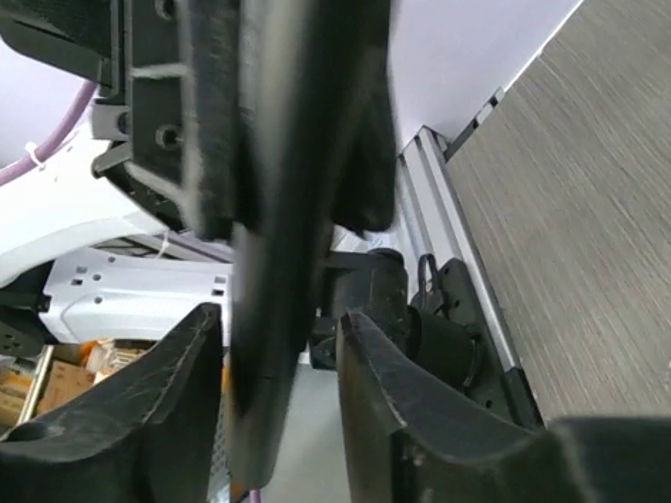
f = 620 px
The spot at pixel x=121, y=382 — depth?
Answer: 0.091 m
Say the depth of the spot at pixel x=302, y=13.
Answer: 0.071 m
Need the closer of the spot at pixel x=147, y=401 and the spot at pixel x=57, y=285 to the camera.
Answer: The spot at pixel x=147, y=401
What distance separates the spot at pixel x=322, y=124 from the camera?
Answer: 0.078 m
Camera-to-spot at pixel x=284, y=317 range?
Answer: 0.092 m
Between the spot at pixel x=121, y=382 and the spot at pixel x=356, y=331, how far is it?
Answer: 0.047 m
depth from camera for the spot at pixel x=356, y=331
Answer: 0.120 m
